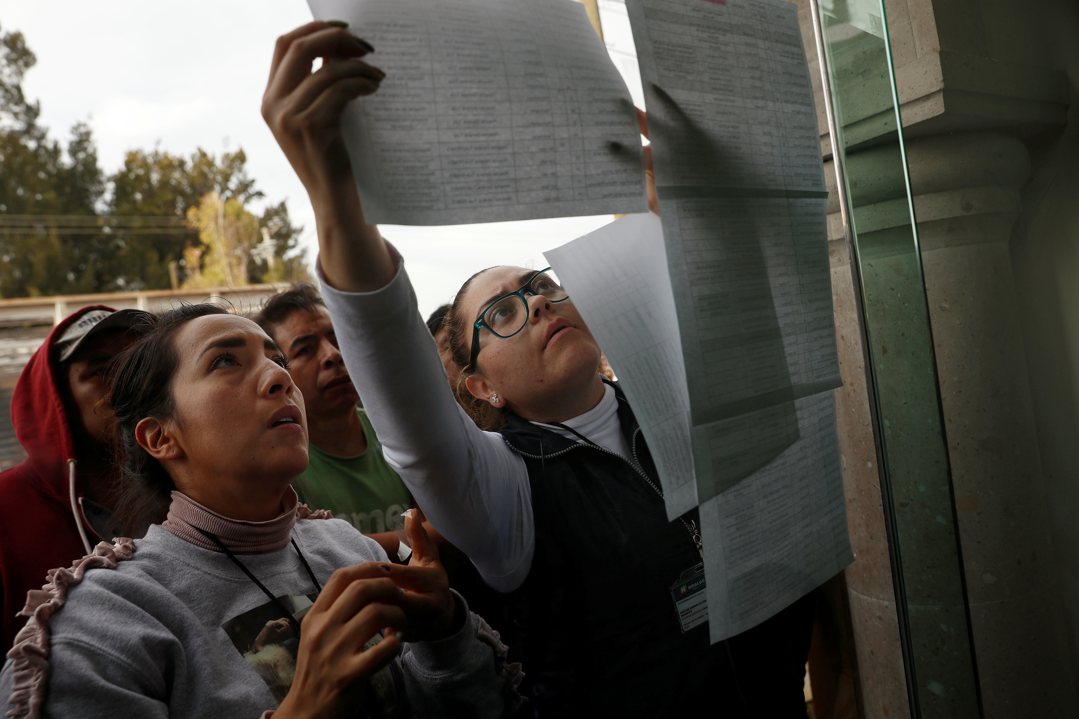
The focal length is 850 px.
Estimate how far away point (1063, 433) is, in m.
0.763
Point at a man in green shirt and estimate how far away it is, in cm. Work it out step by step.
Pixel: (335, 423)
Endpoints: (285, 291), (391, 556)
Apparent span = √((391 − 285)² + (556 − 291)²) = 285 px
True span ≈ 55.0 cm
Distance = focal length × true span / apparent span = 850 × 55.0 / 285 = 164.0 cm
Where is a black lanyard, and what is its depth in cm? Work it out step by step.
Pixel: (256, 579)
Endpoints: (190, 525), (320, 591)
Apparent span = √((320 − 190)² + (591 − 525)²) = 146 px
True span ≈ 15.3 cm
Distance = focal length × true span / apparent span = 850 × 15.3 / 146 = 89.1 cm
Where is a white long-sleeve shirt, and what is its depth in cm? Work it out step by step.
Pixel: (446, 433)
Endpoints: (319, 272), (533, 550)
Apparent span = √((533 − 319)² + (550 − 272)²) = 351 px
True span ≈ 33.1 cm
Distance = focal length × true span / apparent span = 850 × 33.1 / 351 = 80.2 cm
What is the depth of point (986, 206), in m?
0.747
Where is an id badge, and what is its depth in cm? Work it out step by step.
Pixel: (691, 598)
Endpoints: (687, 631), (692, 567)
Apparent span = √((692 − 687)² + (631 − 567)²) = 64 px
True span ≈ 6.8 cm
Distance = focal length × true span / apparent span = 850 × 6.8 / 64 = 90.3 cm
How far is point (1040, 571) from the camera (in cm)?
75.0
